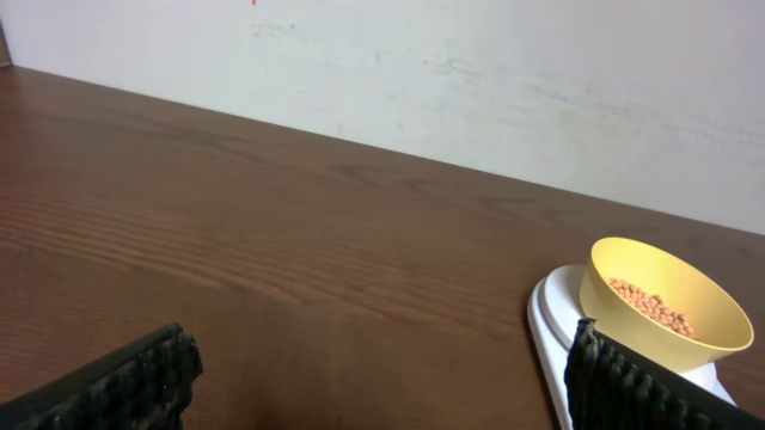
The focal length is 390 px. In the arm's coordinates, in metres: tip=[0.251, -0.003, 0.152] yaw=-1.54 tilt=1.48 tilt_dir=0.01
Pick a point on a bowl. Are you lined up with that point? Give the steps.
Bowl: at (628, 260)
Spot straight below the gripper: below the picture
Gap right in the picture: about 0.248 m
Gap up in the picture: about 0.215 m
Picture right, in the arm's axes = (cos(yaw), sin(yaw)) = (cos(-1.54), sin(-1.54)) = (0.031, -1.000)
Picture up, in the arm's axes = (-sin(yaw), cos(yaw)) = (1.000, 0.031)
Move = gap right * picture right + gap up * picture up = 0.248 * (0.031, -1.000) + 0.215 * (1.000, 0.031) = (0.223, -0.241) m
Target = tip + move = (0.251, -0.003) + (0.223, -0.241) = (0.474, -0.244) m
Length of the move = sqrt(0.223^2 + (-0.241)^2) = 0.328 m
Lined up (within 0.02 m)? 0.328 >= 0.02, so no
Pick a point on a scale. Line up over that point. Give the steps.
Scale: at (556, 312)
Spot straight below the gripper: below the picture
Gap right in the picture: about 0.173 m
Gap up in the picture: about 0.168 m
Picture right, in the arm's axes = (cos(yaw), sin(yaw)) = (cos(-1.54), sin(-1.54)) = (0.031, -1.000)
Picture up, in the arm's axes = (-sin(yaw), cos(yaw)) = (1.000, 0.031)
Move = gap right * picture right + gap up * picture up = 0.173 * (0.031, -1.000) + 0.168 * (1.000, 0.031) = (0.173, -0.168) m
Target = tip + move = (0.251, -0.003) + (0.173, -0.168) = (0.424, -0.171) m
Length of the move = sqrt(0.173^2 + (-0.168)^2) = 0.241 m
Already lined up (within 0.02 m)? 0.241 >= 0.02, so no
